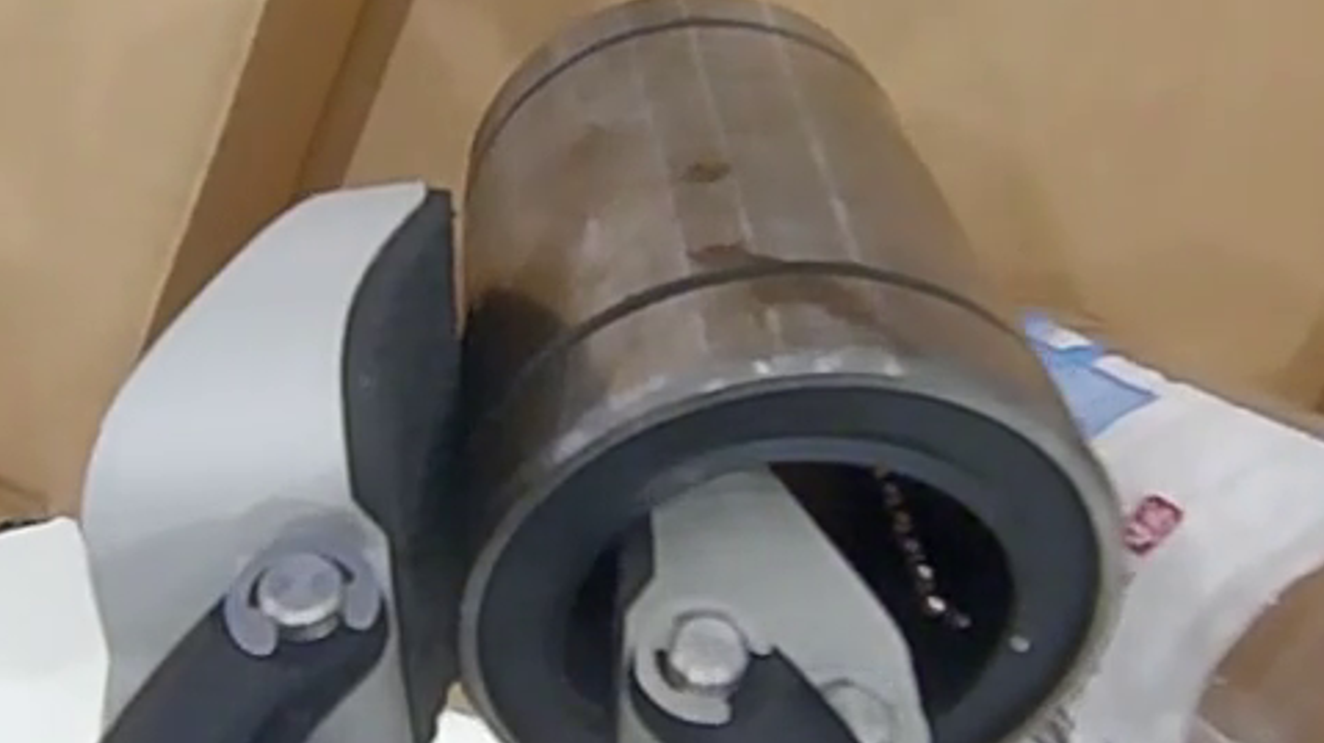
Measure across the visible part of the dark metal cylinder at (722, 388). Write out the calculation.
True size ≈ 5.0 cm
Edge pixels: (458, 410), (1039, 362)
Size in the image = √((1039 - 458)² + (410 - 362)²) = 583 px
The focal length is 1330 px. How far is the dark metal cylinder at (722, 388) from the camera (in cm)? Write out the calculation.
Depth = focal length × true size / size in the image = 1330 × 5.0 / 583 = 11.4 cm
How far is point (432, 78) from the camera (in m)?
0.227
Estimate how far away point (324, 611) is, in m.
0.091
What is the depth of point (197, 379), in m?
0.106
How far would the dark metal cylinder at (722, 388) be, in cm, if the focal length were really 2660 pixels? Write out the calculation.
Depth = focal length × true size / size in the image = 2660 × 5.0 / 583 = 22.8 cm
